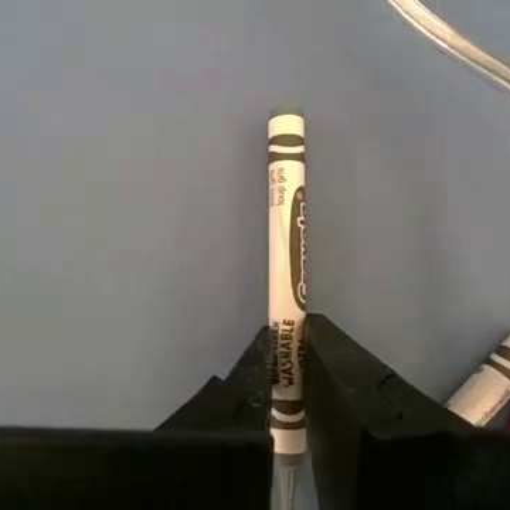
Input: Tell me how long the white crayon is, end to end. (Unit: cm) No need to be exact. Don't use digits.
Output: Eight centimetres.
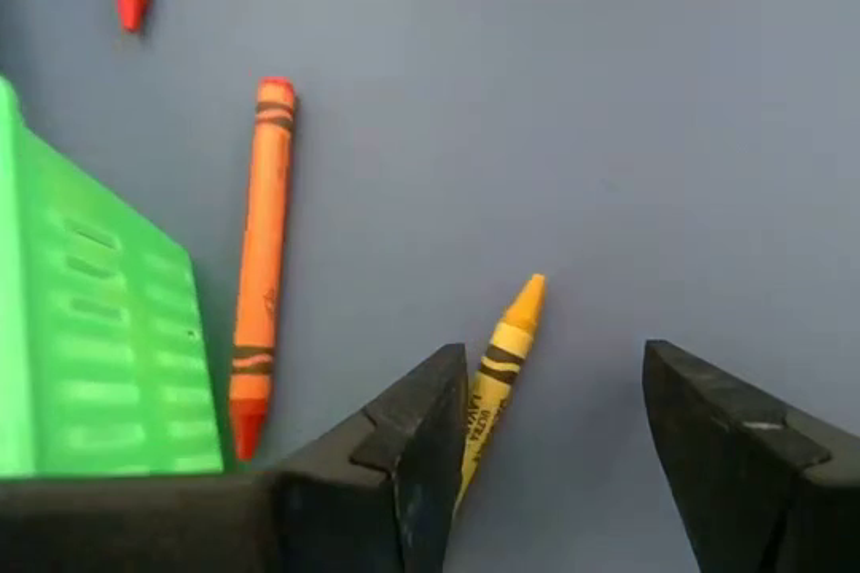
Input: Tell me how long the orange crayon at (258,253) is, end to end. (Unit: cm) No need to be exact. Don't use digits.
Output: Nine centimetres.
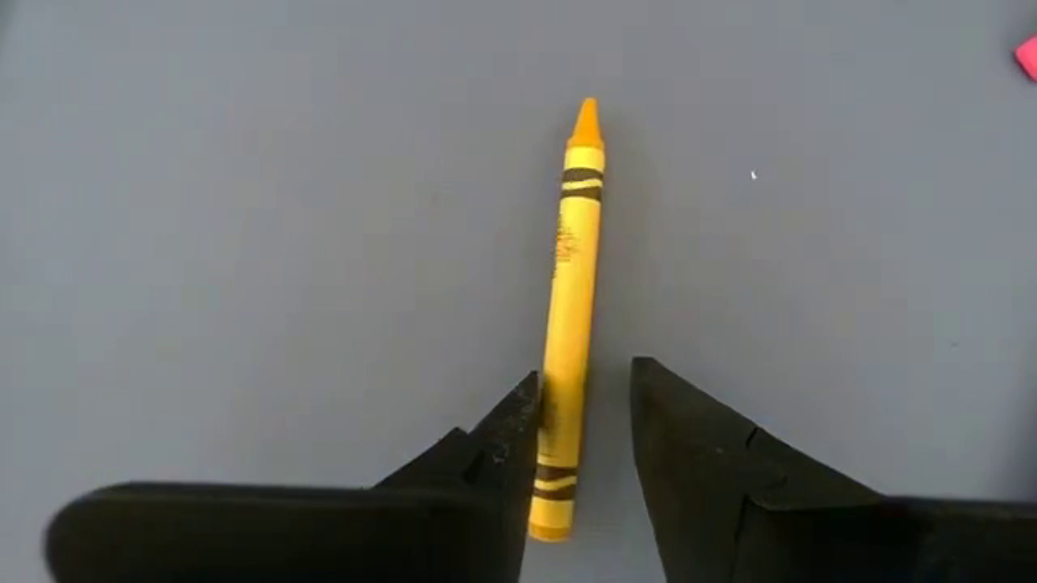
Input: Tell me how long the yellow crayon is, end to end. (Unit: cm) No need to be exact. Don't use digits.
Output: Nine centimetres.
